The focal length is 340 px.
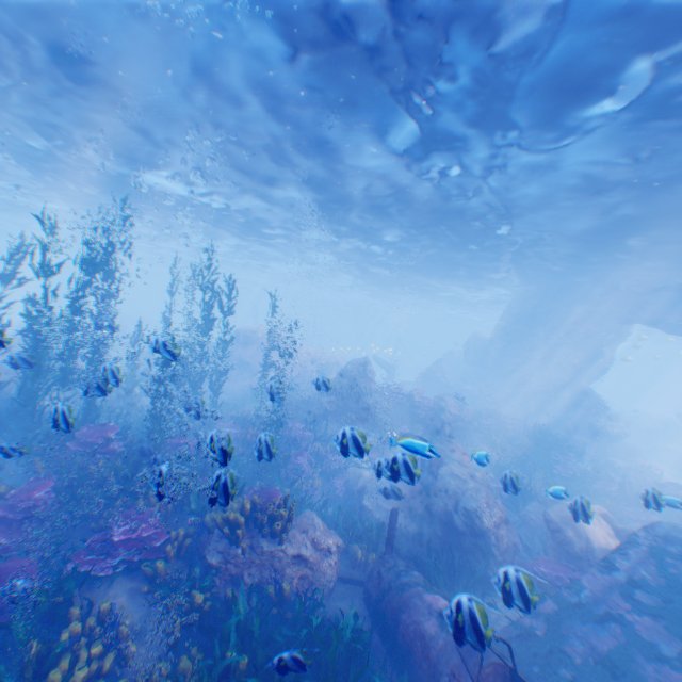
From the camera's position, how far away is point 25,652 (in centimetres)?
497

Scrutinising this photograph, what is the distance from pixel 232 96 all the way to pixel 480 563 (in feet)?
51.6

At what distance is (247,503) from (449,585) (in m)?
5.34

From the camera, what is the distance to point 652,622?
6199 mm

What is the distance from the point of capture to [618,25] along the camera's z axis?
6.80 metres

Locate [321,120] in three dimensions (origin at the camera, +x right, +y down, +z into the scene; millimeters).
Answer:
(-659, -7356, 11398)

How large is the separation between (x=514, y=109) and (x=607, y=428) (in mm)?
24404

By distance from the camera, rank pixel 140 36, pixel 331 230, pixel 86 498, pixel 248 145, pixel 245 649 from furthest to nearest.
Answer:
pixel 331 230, pixel 248 145, pixel 140 36, pixel 86 498, pixel 245 649

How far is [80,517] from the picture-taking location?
777 centimetres

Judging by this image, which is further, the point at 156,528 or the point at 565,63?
the point at 565,63

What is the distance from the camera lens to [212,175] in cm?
1720

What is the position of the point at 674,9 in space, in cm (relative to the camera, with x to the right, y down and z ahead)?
(621, -619, 636)

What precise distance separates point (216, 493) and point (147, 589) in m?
3.31

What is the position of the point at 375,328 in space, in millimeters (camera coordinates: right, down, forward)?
(6703, -2372, 66000)

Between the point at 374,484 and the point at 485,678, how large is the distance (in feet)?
24.9

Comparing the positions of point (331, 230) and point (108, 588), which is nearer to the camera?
point (108, 588)

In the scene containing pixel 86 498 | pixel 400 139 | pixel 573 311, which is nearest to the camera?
pixel 86 498

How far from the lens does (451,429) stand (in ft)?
65.3

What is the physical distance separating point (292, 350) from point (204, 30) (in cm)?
937

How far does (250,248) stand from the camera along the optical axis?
32.9 m

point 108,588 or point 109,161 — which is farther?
point 109,161

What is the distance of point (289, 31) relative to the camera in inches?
321

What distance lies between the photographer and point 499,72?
27.5ft
